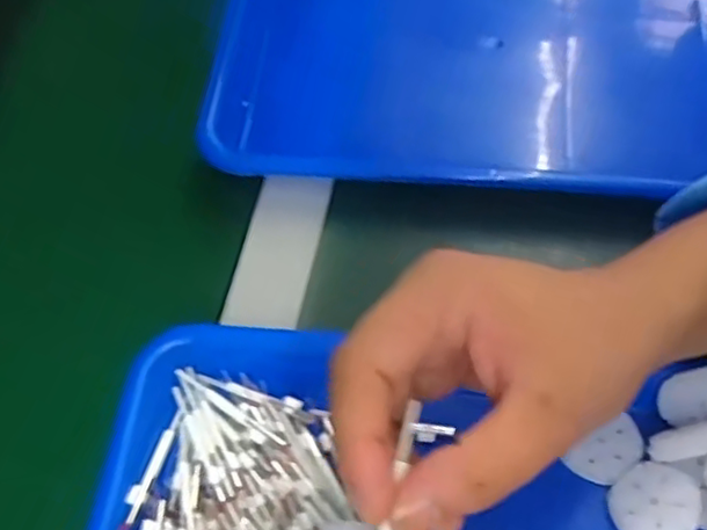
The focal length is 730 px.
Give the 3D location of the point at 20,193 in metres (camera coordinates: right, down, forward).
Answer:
(-0.321, -0.067, 0.742)

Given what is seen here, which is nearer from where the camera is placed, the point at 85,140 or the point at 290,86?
the point at 290,86

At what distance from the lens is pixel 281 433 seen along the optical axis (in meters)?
0.338

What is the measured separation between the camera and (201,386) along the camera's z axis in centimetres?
35.2

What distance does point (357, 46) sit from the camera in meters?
0.488

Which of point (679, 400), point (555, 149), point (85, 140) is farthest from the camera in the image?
point (85, 140)

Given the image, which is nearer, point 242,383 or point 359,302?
point 242,383

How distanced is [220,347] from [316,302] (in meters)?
0.111

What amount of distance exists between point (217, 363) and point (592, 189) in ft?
0.702

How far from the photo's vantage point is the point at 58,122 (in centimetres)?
71.8

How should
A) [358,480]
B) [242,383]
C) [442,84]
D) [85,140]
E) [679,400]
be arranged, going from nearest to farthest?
[358,480]
[679,400]
[242,383]
[442,84]
[85,140]

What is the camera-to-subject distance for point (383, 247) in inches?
17.19

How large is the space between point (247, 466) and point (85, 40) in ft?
1.605

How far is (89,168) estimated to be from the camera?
0.737 meters

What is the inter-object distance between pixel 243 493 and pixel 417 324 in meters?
0.149

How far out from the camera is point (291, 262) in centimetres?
44.0

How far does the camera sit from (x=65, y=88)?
0.704 m

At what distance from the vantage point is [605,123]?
1.420 feet

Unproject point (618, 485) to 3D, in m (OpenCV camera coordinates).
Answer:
(0.121, 0.101, 0.317)

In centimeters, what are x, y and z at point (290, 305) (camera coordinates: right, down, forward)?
(-3.8, 2.6, 45.1)

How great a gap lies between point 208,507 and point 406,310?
16.1 cm

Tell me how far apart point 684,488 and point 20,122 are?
65.7 cm

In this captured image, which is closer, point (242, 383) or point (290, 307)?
point (242, 383)
